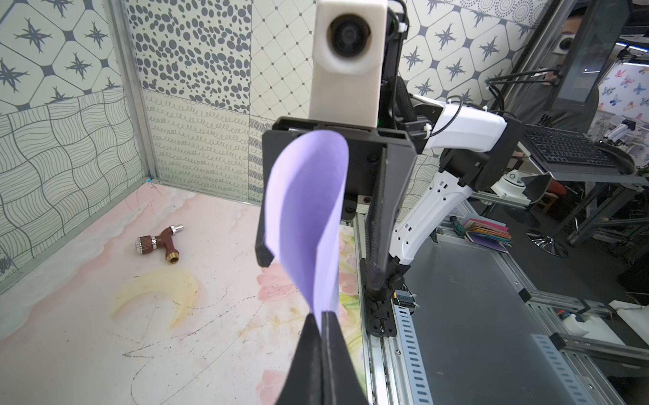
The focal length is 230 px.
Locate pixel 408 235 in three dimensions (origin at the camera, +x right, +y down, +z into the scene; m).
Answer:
(0.188, 0.076, 0.486)

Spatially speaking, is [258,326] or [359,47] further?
[258,326]

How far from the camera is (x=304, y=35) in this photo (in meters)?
0.573

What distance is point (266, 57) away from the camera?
605 mm

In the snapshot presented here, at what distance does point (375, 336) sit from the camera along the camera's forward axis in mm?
510

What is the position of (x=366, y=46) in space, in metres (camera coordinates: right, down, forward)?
(0.024, -0.072, 0.115)

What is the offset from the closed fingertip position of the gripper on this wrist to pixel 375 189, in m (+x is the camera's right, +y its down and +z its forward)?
(0.035, -0.055, 0.047)

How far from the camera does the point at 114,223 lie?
599 mm

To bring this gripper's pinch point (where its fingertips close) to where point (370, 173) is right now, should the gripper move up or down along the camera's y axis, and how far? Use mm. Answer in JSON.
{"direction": "up", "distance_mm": 66}

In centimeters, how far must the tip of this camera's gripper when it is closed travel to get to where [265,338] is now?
44.1

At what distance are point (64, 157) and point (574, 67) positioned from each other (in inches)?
43.11

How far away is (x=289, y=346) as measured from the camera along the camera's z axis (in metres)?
0.460

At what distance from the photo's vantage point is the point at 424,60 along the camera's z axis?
1.925ft

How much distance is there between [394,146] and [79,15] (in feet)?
2.528

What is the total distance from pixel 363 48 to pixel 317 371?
5.14 inches

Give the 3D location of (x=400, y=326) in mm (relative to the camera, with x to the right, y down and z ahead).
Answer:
(191, 287, 540)

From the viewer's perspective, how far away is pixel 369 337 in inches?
19.96

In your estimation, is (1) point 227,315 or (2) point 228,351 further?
(1) point 227,315

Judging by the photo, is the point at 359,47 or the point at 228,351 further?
the point at 228,351

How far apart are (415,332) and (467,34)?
0.684 metres

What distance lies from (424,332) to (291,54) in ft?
2.392

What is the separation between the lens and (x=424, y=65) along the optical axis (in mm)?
593

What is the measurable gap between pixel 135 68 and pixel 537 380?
1.250 metres

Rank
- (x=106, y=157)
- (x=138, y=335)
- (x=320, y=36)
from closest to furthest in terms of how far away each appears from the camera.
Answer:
(x=320, y=36)
(x=138, y=335)
(x=106, y=157)

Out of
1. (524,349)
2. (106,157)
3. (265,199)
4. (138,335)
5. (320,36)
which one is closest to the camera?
(265,199)

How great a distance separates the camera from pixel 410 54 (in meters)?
0.581

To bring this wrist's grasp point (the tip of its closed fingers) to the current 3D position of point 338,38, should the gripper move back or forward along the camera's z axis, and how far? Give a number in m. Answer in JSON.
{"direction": "forward", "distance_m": 0.020}
